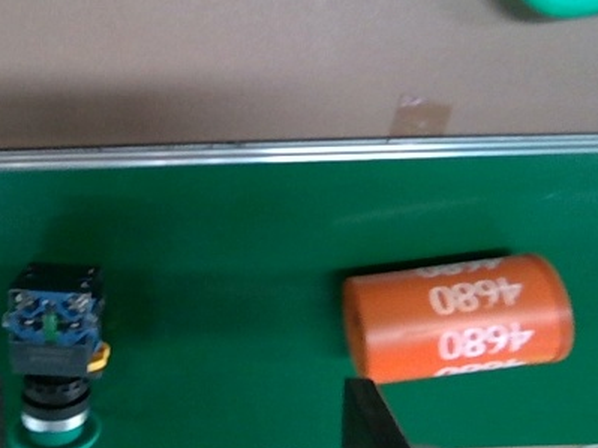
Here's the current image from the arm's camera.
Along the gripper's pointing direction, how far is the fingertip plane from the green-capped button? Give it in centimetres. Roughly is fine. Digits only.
7
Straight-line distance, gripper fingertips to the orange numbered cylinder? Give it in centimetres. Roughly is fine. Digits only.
13
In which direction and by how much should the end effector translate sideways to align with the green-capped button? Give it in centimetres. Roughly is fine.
left: 5
